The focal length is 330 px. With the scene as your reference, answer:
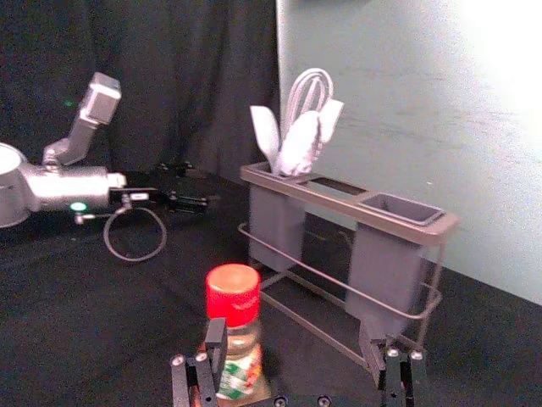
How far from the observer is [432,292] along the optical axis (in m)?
0.292

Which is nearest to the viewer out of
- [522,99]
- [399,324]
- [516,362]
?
[399,324]

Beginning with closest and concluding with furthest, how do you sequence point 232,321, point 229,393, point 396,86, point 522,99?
point 232,321 → point 229,393 → point 522,99 → point 396,86

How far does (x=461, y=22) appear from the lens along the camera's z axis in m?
0.676

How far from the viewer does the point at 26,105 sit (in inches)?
27.56

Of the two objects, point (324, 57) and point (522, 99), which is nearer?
point (522, 99)

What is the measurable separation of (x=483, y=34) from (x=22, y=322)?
0.890 m

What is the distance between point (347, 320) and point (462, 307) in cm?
16.2

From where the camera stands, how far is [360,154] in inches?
35.93

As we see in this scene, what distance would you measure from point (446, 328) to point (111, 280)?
42.9cm

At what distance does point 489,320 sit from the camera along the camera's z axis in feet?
1.336

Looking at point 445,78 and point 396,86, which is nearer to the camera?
point 445,78

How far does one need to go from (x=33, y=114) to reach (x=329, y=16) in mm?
752

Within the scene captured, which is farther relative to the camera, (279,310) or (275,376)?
(279,310)

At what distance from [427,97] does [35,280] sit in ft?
2.681

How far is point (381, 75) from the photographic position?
0.817 metres

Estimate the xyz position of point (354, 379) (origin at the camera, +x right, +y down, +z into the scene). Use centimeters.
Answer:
(8.1, 16.9, 32.0)

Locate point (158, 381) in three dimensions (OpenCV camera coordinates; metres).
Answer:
(-0.104, 0.166, 0.309)

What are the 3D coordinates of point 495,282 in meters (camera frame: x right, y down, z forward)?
(0.512, 0.178, 0.750)

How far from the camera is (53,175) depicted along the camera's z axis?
0.405m

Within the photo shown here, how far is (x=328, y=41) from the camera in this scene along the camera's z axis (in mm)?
897

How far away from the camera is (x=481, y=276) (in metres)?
0.768

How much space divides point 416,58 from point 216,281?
0.769m
